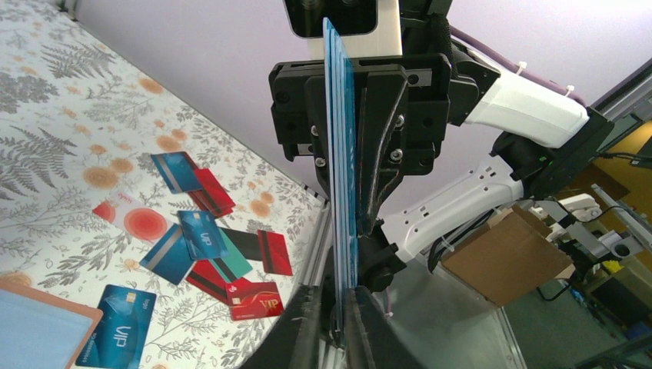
The range from the camera to the blue VIP card at (115,335) is 0.335 m.
Measured point to point, the blue VIP card at (115,335) and the red VIP card at (254,298) are 0.173 m apart.
The camera's distance to the red VIP card at (254,298) comes out to 0.467 m.
Of pixel (631,253) and pixel (44,147), the one with the larger depth is pixel (631,253).
Looking through the camera, pixel (566,150) is about 0.400 m away.
Relative to the camera, pixel (65,111) sits at a depth of 0.495 m.
